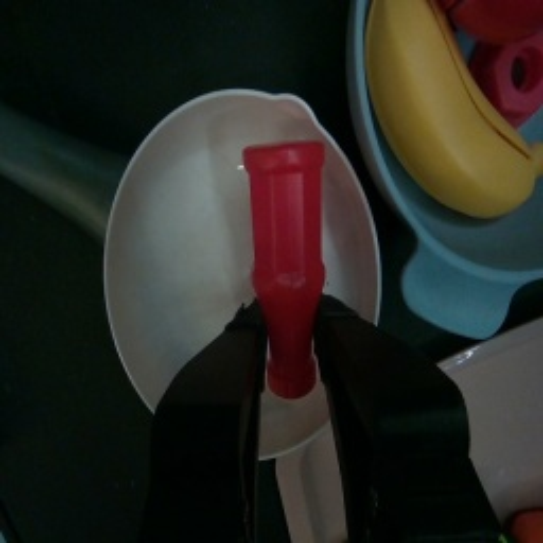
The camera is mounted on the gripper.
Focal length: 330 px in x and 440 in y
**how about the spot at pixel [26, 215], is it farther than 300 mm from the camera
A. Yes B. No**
B

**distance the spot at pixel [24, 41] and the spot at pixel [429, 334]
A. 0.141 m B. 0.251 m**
B

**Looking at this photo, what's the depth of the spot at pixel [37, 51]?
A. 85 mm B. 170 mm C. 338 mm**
B

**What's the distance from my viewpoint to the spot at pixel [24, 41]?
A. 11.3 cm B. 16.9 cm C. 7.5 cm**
B

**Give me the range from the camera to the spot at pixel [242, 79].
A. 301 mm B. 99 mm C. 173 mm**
C

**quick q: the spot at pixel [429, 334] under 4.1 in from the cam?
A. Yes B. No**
B

